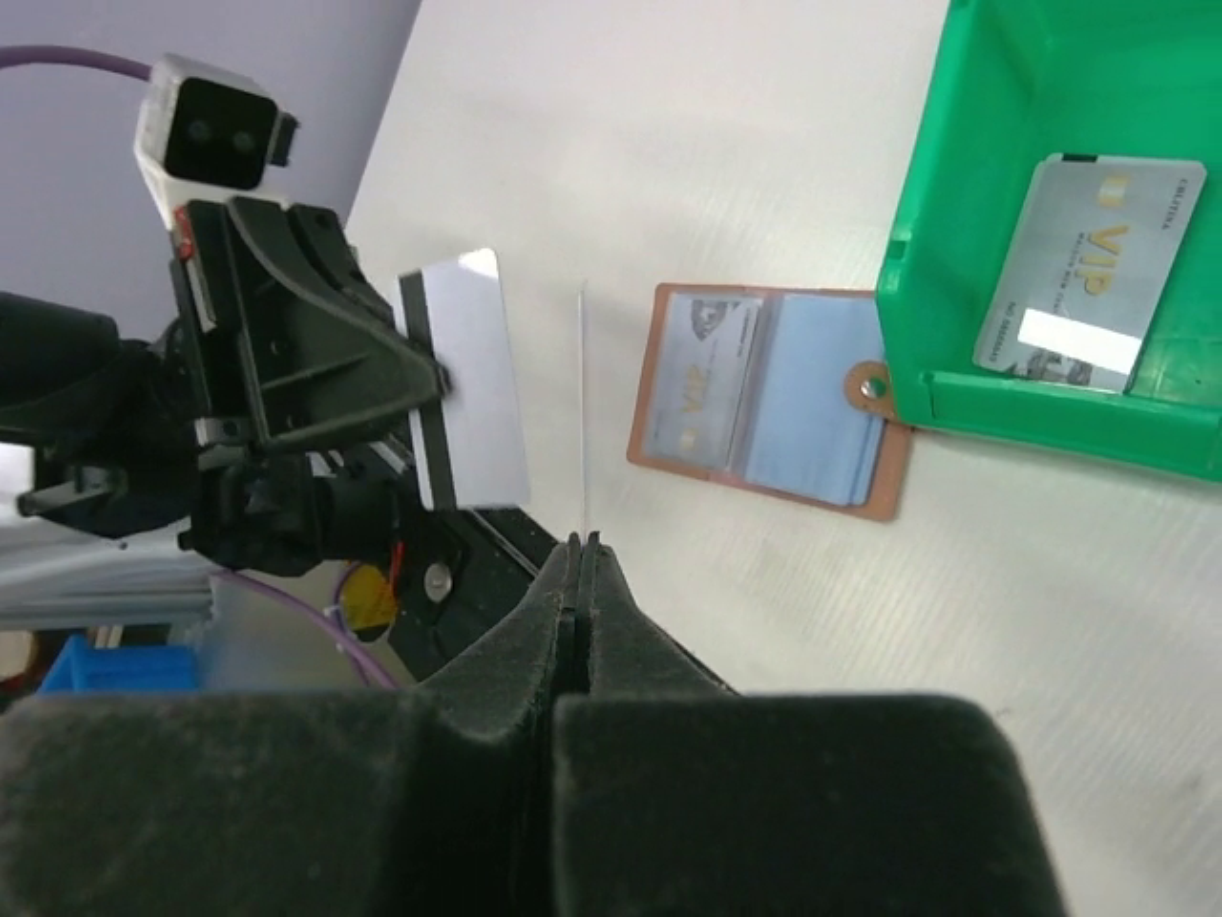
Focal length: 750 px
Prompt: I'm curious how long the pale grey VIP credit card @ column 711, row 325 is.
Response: 9.1 cm

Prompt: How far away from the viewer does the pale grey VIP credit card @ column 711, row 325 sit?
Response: 39.9 cm

